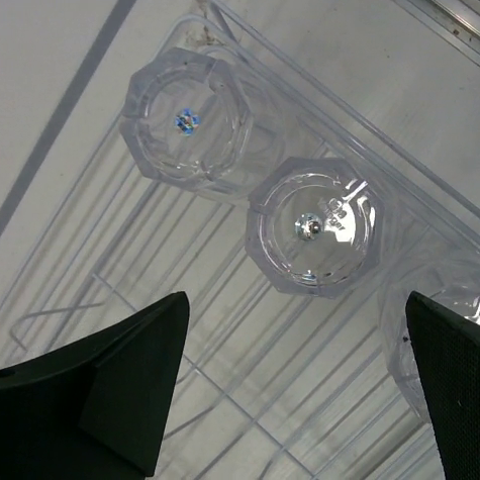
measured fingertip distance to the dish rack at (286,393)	19.2 centimetres
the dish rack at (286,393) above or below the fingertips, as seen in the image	below
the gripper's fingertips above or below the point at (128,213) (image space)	below
